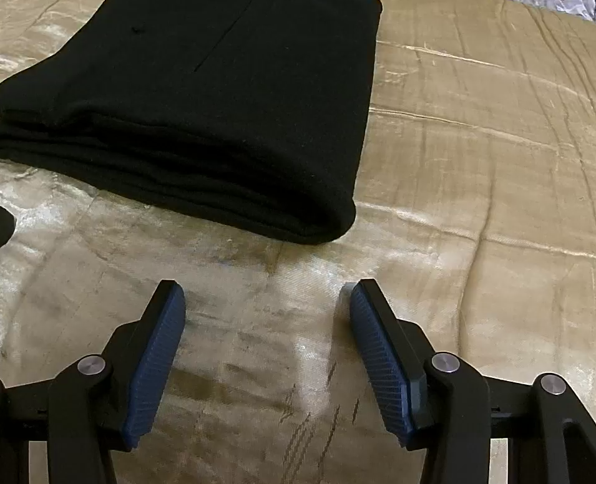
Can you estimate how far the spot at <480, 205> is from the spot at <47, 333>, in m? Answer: 0.173m.
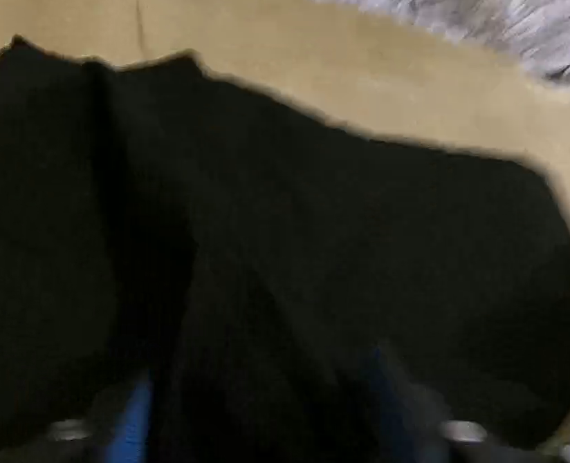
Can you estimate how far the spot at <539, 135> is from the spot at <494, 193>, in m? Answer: 0.251m.
